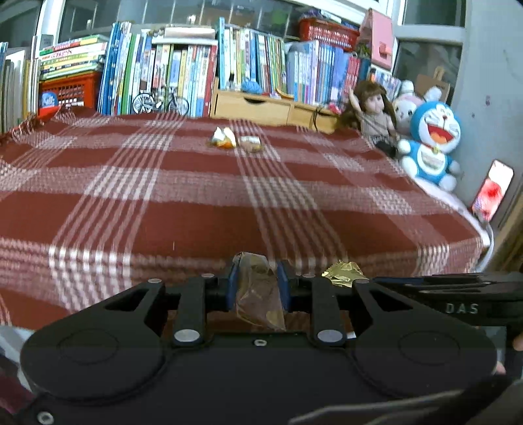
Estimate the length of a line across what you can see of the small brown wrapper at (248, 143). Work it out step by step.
Physical size ≈ 4.4 cm
Opposite edges: (238, 143), (261, 143)
Size in the image = 261 - 238 = 23 px
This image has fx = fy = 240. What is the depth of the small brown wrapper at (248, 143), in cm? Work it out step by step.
Distance from the camera = focal length * physical size / size in the image = 240 * 4.4 / 23 = 45.9 cm
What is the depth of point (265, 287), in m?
0.13
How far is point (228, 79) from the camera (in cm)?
69.0
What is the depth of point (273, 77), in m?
0.73
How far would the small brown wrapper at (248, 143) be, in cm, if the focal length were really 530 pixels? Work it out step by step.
Distance from the camera = focal length * physical size / size in the image = 530 * 4.4 / 23 = 101.4 cm
